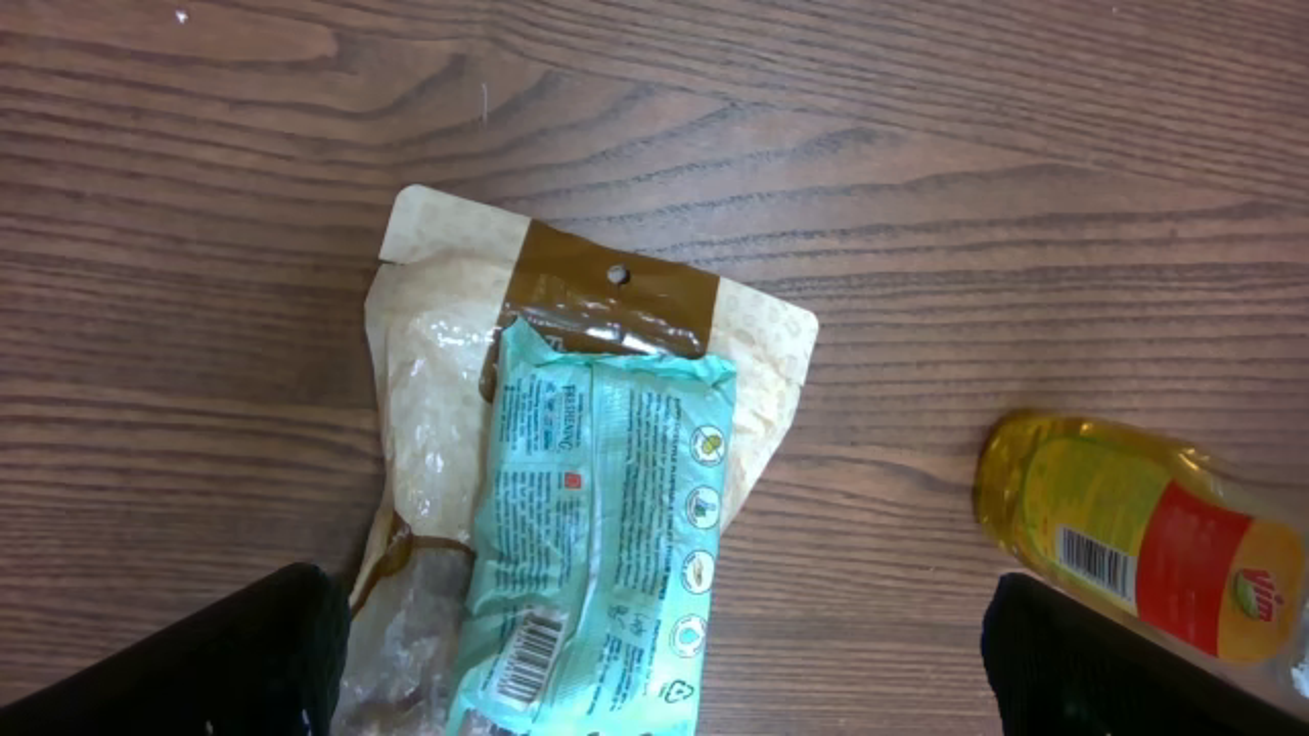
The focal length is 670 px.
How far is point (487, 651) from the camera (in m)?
0.195
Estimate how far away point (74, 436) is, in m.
0.214
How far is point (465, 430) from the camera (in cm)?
20.8
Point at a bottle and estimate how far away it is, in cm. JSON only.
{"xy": [1115, 510], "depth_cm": 21.3}
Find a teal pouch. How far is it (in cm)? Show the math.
Pixel: (583, 634)
Endpoints: (476, 526), (717, 556)
Apparent size = sqrt((717 - 476)^2 + (556 - 526)^2) = 243 px
Physical size ≈ 7.4 cm
Distance = focal length * physical size / apparent size = 670 * 7.4 / 243 = 20.4 cm
